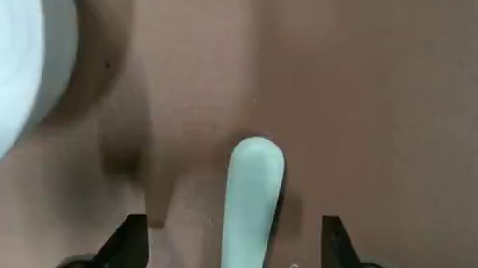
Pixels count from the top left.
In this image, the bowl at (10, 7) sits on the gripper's left.
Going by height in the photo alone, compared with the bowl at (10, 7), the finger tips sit lower.
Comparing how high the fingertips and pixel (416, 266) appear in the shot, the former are higher.
